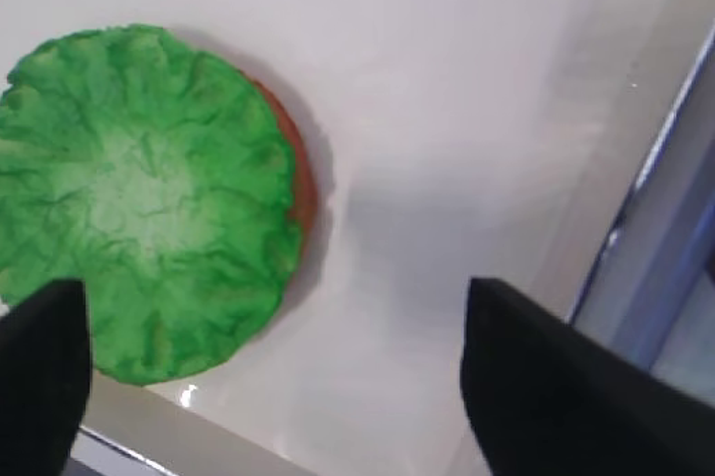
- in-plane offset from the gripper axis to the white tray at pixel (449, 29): 53 millimeters to the right; 37 millimeters up.
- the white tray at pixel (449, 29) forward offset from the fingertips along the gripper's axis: 101 millimeters.
